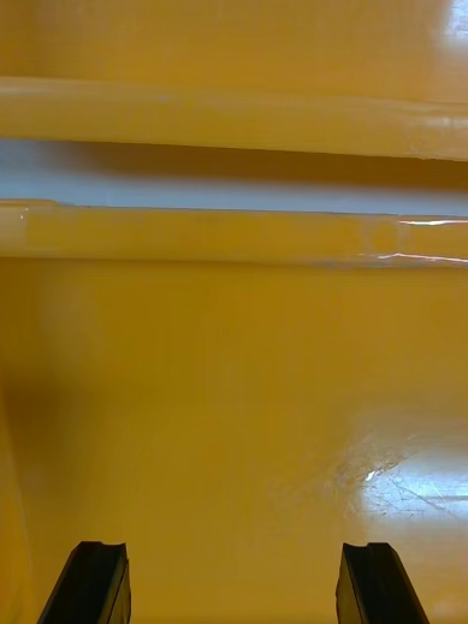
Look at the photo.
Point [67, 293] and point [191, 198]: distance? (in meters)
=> 0.069 meters.
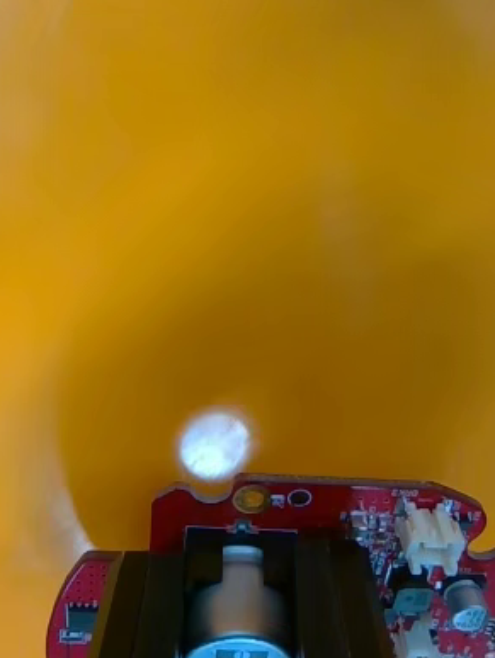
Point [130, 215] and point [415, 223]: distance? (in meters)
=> 0.052 meters.
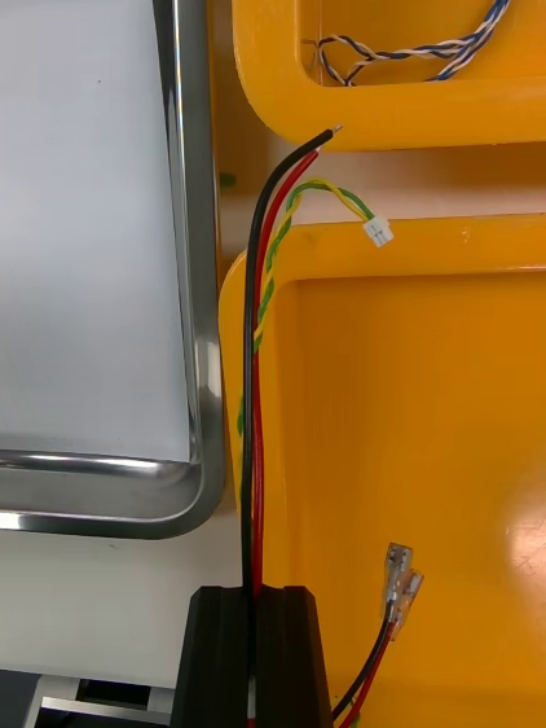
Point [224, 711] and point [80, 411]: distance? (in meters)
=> 0.186 meters.
